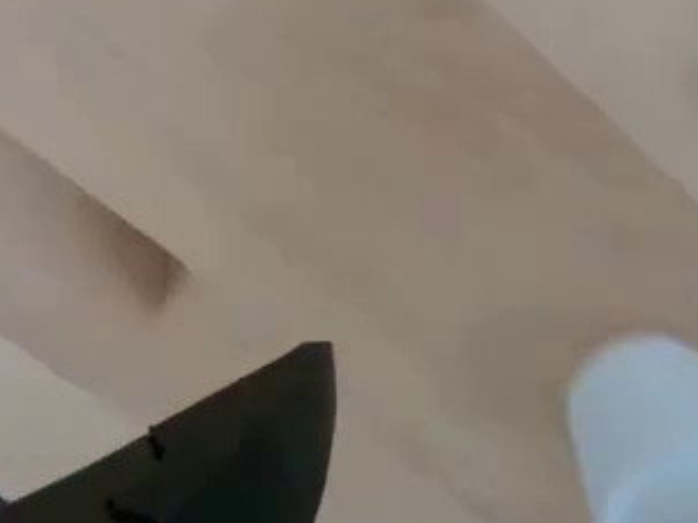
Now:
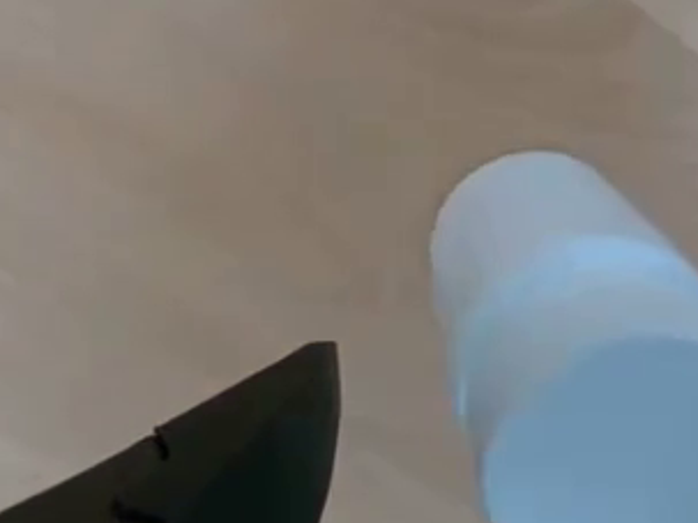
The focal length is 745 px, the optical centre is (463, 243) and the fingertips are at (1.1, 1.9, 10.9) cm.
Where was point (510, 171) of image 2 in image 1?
[635, 361]
